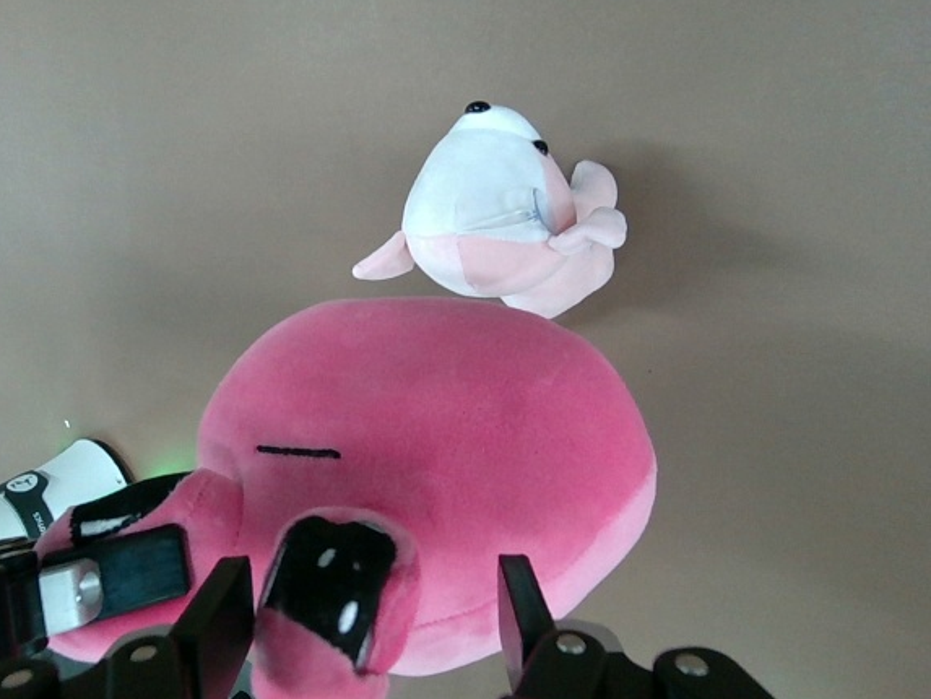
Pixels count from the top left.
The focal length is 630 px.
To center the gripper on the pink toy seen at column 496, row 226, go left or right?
Right.
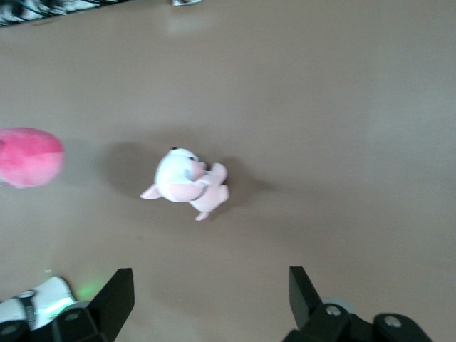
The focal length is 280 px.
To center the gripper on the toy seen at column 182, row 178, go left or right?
Left.
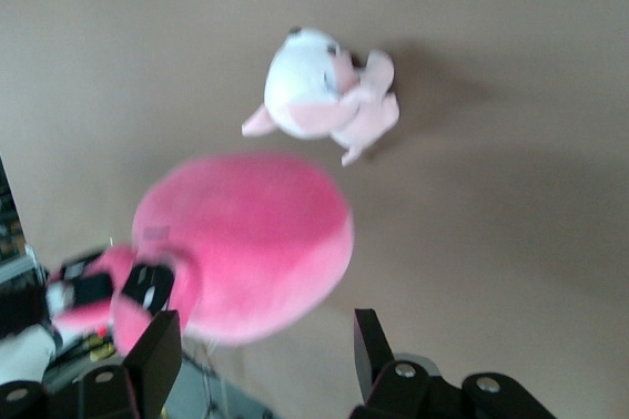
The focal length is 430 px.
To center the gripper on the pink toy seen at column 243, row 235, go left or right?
Left.
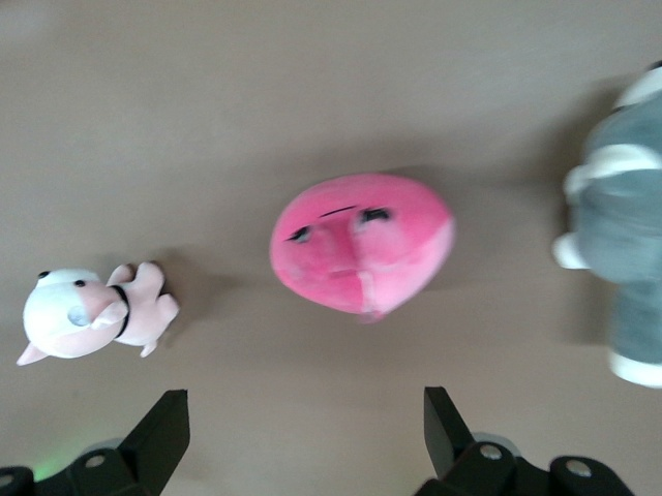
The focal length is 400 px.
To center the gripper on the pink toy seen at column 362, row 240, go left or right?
Right.
